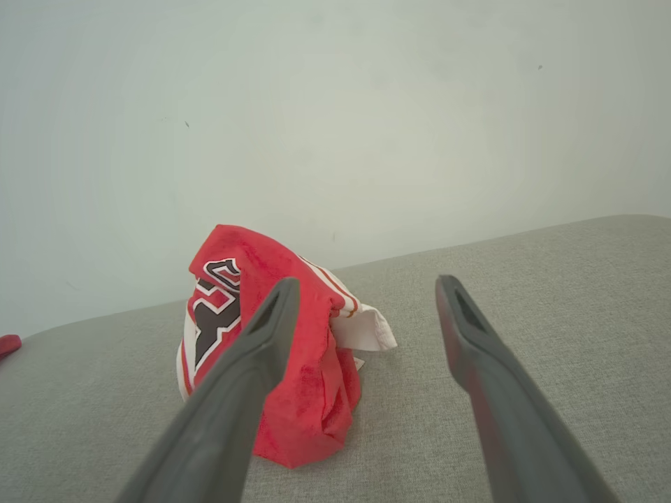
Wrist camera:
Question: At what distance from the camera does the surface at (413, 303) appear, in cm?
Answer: 35 cm, roughly.

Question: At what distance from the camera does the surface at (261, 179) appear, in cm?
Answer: 65 cm, roughly.

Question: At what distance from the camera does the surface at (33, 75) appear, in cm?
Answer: 66 cm, roughly.

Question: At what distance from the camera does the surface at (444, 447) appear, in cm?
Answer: 20 cm, roughly.

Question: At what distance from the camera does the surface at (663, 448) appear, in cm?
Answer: 15 cm, roughly.

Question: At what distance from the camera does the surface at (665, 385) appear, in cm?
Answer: 18 cm, roughly.

